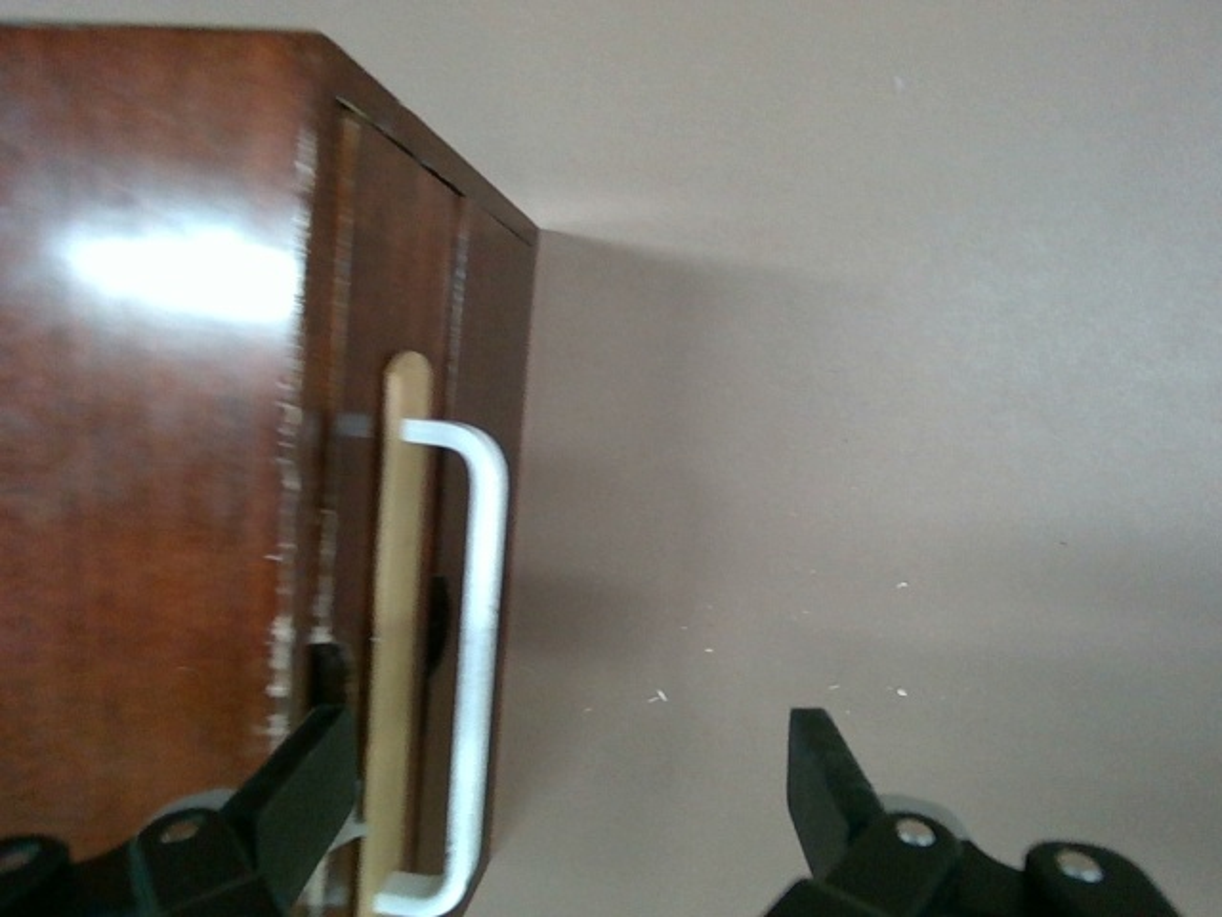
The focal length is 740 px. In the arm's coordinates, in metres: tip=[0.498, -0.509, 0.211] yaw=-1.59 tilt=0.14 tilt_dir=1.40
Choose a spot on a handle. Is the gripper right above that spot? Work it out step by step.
Handle: pixel (476, 631)
Going straight down, the gripper lands at: (658, 559)
Error right in the picture ≈ -0.042 m
Error up in the picture ≈ 0.008 m, ignoring height (the point only appears below the landing spot because of the viewpoint)
Picture right, in the arm's axes = (cos(yaw), sin(yaw)) = (cos(-1.59), sin(-1.59)) = (-0.019, -1.000)
Picture up, in the arm's axes = (-sin(yaw), cos(yaw)) = (1.000, -0.019)
Move = error right · picture right + error up · picture up = -0.042 · (-0.019, -1.000) + 0.008 · (1.000, -0.019) = (0.009, 0.042) m
Target = tip + move = (0.498, -0.509) + (0.009, 0.042) = (0.507, -0.467) m
Length of the move = √(0.009² + 0.042²) = 0.043 m
Lined up (within 0.02 m)? 0.043 ≥ 0.02, so no
